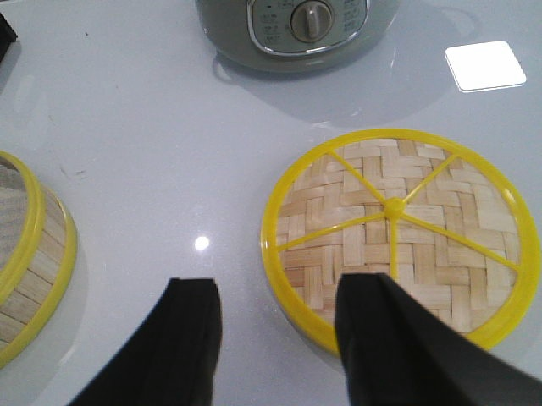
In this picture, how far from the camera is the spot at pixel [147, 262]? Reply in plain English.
About 38.0 cm from the camera.
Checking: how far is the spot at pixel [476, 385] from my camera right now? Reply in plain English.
Approximately 6.5 cm.
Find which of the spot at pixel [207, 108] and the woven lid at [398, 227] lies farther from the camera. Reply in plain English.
I think the spot at pixel [207, 108].
